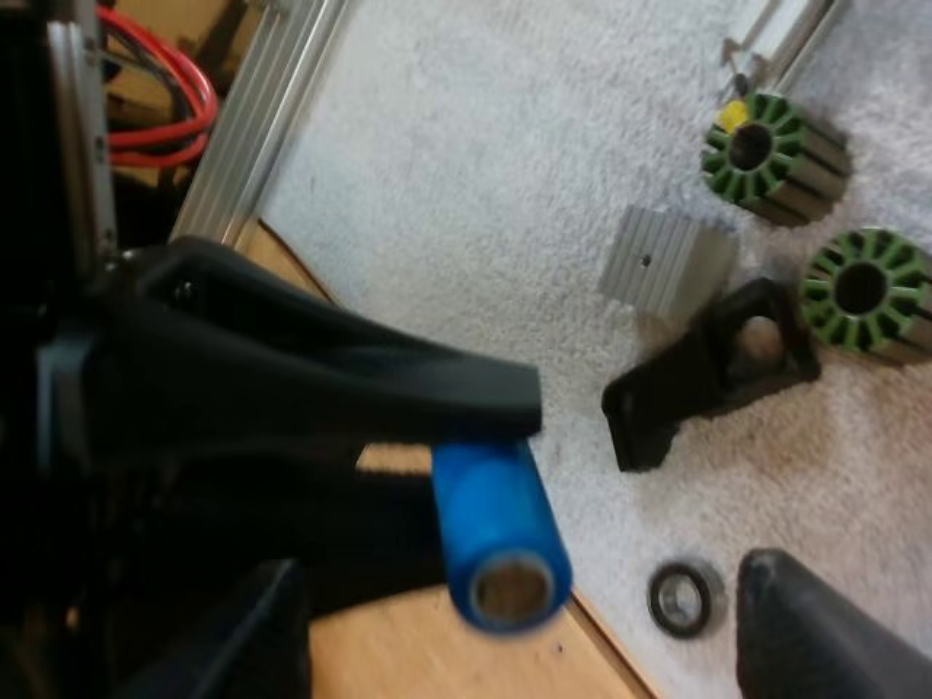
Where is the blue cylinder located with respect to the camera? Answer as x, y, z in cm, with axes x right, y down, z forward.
(0.5, 3.2, 13.4)
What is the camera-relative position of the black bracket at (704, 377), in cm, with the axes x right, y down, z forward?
(8.9, 0.6, 35.0)
